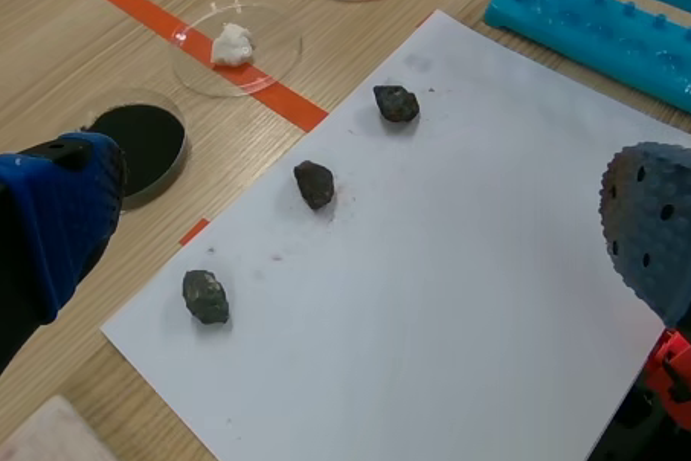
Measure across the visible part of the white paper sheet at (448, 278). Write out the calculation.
True size ~ 21.3 cm
Opposite edges: (313, 132), (597, 439)
Apparent size = sqrt((597 - 313)**2 + (439 - 132)**2) = 418 px
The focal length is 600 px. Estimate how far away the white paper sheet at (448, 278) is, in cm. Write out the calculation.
Distance from the camera = focal length * true size / apparent size = 600 * 21.3 / 418 = 30.6 cm
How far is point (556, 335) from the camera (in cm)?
28.3
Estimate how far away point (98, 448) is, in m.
0.263
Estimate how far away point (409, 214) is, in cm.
33.0
